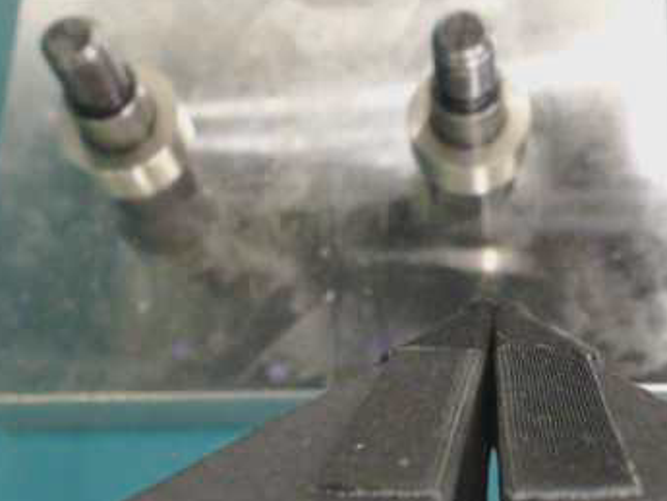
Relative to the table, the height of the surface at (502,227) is 22 millimeters.
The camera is 260 millimeters above the table.
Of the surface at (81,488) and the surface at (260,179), the surface at (260,179) is higher.
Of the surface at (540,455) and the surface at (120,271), the surface at (120,271) is lower.
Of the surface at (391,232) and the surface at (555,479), the surface at (555,479) is higher.
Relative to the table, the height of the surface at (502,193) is 24 millimeters.
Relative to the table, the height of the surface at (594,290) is 22 millimeters.
